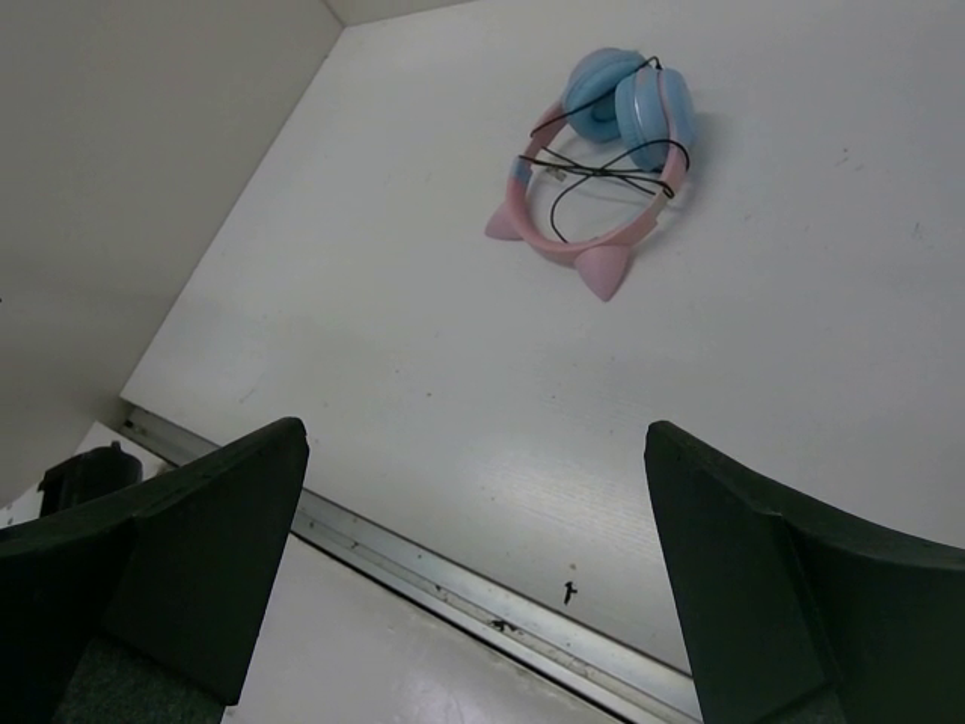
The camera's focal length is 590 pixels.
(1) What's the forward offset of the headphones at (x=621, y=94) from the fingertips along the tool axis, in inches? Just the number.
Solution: 16.5
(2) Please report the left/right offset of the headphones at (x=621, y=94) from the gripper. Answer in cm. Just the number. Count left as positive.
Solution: -11.1
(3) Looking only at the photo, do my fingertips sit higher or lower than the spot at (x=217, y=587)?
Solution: Higher
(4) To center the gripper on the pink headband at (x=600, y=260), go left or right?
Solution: right
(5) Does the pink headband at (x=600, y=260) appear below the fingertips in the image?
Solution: No
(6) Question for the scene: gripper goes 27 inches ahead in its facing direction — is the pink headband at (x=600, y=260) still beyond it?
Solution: No
